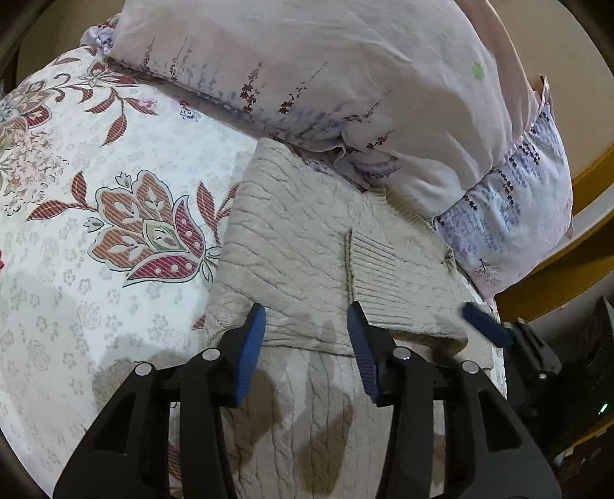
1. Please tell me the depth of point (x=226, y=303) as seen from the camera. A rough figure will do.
5 in or so.
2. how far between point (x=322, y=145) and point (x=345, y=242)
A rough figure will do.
I'd say 5 in.
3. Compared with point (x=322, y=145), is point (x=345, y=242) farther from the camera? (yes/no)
no
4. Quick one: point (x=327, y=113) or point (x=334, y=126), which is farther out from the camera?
I think point (x=334, y=126).
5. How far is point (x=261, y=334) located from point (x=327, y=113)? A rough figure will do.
Looks like 8 in.
